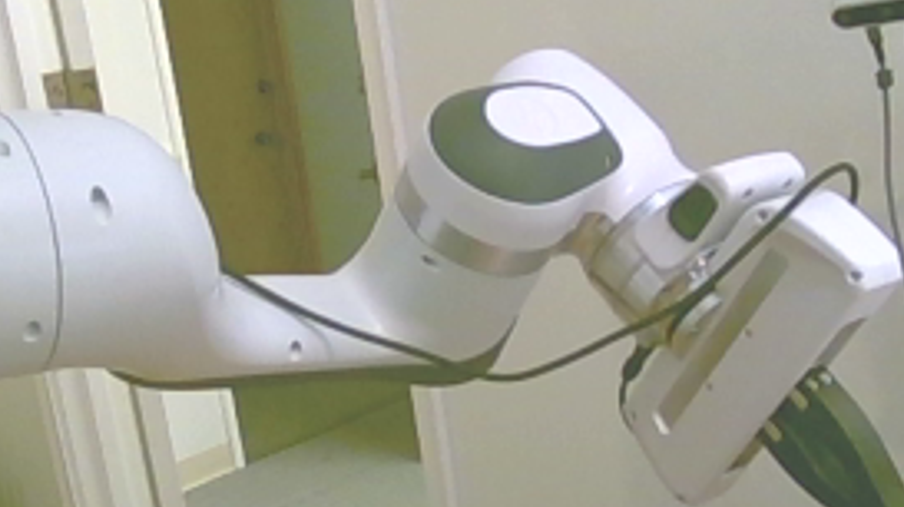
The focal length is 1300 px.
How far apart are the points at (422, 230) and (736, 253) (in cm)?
16.1
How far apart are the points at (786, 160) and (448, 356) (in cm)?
21.0
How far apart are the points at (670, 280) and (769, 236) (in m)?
0.058
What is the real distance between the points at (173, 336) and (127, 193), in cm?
7.9
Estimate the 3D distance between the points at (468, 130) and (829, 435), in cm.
23.8
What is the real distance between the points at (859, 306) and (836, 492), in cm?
9.8
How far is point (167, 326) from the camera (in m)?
0.573
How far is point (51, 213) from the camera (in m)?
0.508
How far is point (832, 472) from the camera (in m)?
0.662
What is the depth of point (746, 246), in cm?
65.5
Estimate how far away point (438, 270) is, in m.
0.682
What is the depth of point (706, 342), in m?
0.700
